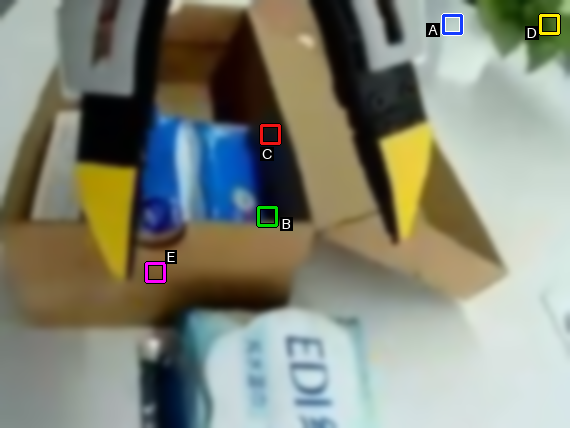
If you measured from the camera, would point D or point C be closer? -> point C
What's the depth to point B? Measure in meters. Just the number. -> 0.271
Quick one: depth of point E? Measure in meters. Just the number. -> 0.218
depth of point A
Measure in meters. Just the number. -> 0.572
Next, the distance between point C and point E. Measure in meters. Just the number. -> 0.125
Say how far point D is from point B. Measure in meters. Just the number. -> 0.486
